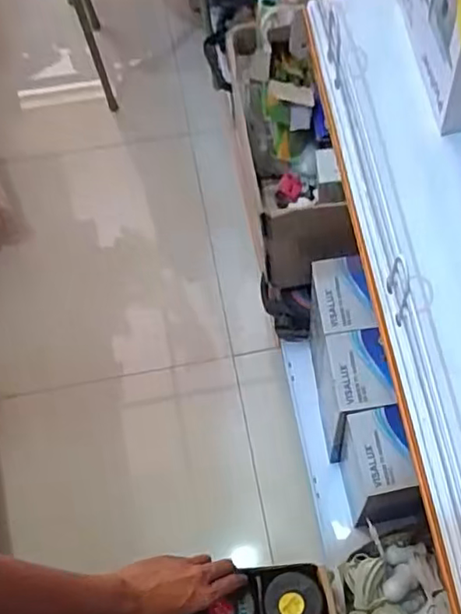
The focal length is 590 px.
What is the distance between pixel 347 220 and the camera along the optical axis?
107.8 centimetres

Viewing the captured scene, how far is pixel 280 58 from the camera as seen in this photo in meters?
1.16

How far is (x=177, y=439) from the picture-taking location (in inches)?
72.39

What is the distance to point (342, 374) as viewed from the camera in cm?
90.9

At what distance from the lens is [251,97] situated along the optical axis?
48.66 inches

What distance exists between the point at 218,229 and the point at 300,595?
64.30 inches

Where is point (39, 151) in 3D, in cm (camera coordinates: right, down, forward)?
(-52.7, -39.8, 206.4)

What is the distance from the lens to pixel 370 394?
88.9 cm

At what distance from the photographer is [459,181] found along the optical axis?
71.0cm

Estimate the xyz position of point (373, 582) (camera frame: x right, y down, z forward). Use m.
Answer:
(0.230, 0.441, 0.853)

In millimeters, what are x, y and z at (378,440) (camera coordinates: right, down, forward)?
(221, 198, 837)

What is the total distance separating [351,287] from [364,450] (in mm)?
277

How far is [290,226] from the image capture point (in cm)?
111.5

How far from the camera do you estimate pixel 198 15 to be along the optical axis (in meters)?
1.98
